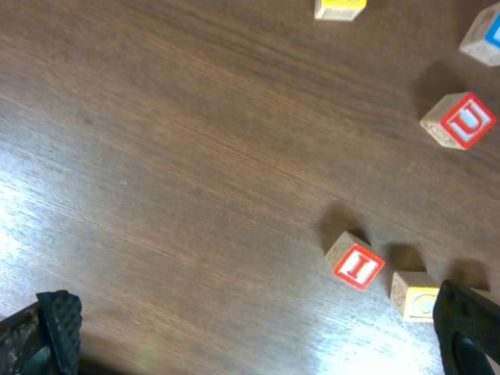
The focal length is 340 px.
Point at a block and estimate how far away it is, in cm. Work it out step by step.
Pixel: (458, 120)
Edges: (439, 102), (478, 140)
Span in pixels = √((478 - 439)² + (140 - 102)²) = 54 px
Actual span ≈ 3.9 cm
Depth = focal length · actual span / span in pixels = 340 · 3.9 / 54 = 24.6 cm
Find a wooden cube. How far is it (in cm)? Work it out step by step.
Pixel: (415, 290)
Edges: (415, 272), (415, 321)
Span in pixels = 321 - 272 = 49 px
Actual span ≈ 3.9 cm
Depth = focal length · actual span / span in pixels = 340 · 3.9 / 49 = 27.1 cm
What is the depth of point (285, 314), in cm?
30.7
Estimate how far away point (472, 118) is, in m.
0.237
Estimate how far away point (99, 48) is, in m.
0.266
